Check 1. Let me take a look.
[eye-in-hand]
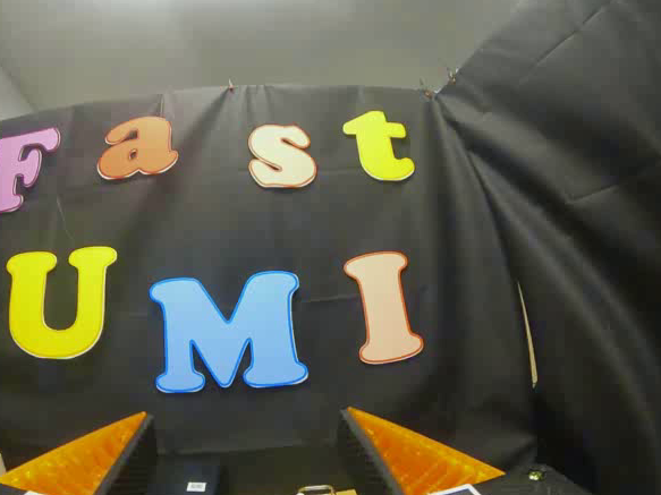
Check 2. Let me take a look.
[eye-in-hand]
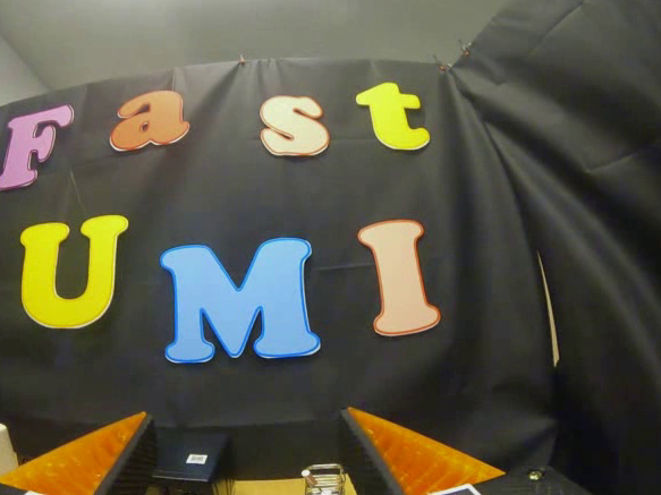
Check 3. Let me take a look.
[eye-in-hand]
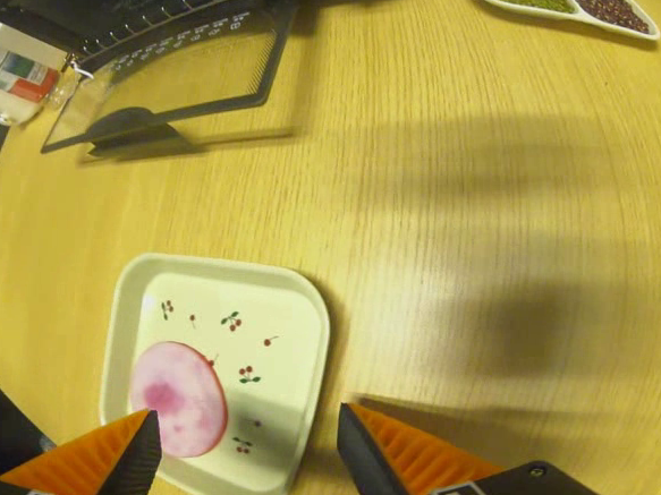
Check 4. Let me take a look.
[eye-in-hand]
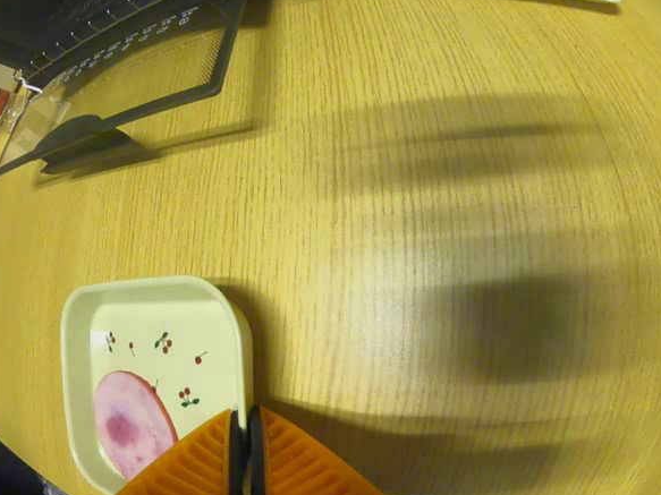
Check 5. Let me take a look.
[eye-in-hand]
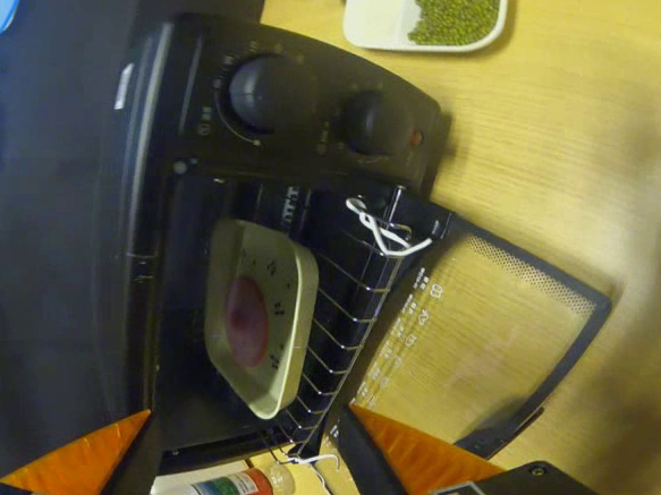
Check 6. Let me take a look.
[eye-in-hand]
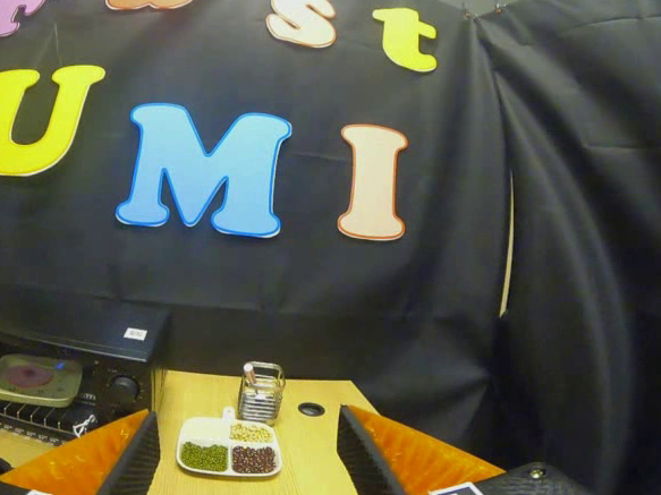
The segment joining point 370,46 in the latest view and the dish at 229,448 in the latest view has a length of 101.5 cm.
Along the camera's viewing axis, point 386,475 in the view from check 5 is 8.9 cm out.
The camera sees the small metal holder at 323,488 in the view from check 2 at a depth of 53.9 cm.
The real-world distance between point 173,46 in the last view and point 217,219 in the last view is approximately 46.7 cm.
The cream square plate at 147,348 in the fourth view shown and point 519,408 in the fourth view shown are 18.2 cm apart.
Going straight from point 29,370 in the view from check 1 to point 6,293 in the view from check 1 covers 24.0 cm.
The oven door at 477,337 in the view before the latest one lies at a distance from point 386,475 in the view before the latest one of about 12.0 cm.
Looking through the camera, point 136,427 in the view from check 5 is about 11.1 cm away.
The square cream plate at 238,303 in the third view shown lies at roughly 19.1 cm from the camera.
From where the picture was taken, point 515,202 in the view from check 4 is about 14.1 cm away.
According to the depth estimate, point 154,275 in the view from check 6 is 66.5 cm from the camera.
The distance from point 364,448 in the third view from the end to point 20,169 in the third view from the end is 40.8 cm.
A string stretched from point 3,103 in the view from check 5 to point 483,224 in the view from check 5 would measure 49.0 cm.
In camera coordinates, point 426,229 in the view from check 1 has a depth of 95.0 cm.
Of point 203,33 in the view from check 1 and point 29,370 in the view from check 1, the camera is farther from point 203,33 in the view from check 1.
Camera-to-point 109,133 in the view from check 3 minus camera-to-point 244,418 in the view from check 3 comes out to 2.8 cm.
